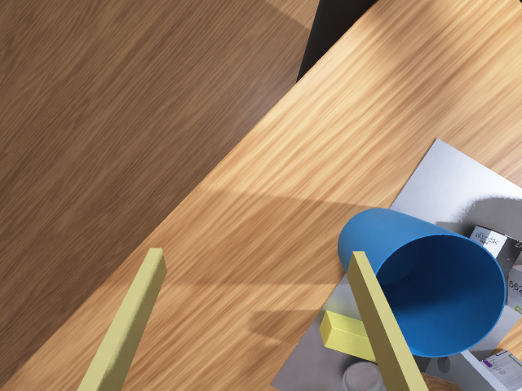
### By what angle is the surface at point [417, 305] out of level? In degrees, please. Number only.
88

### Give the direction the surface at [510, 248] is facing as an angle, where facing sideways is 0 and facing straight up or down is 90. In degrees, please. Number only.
90

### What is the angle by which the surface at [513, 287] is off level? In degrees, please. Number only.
90

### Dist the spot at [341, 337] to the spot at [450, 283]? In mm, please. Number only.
138

